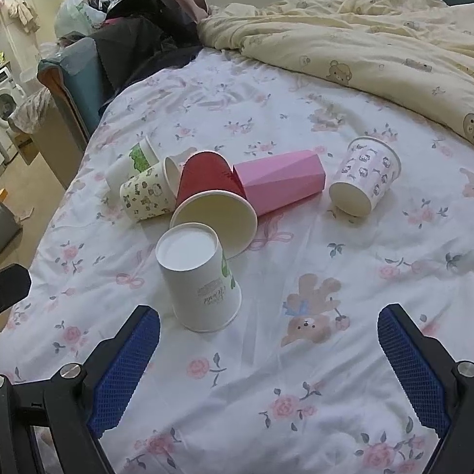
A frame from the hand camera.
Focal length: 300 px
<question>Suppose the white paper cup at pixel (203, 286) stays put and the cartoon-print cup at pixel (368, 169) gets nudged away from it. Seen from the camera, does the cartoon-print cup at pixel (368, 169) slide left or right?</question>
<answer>right</answer>
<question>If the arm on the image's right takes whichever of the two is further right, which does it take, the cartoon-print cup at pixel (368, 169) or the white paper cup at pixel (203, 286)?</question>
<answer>the cartoon-print cup</answer>
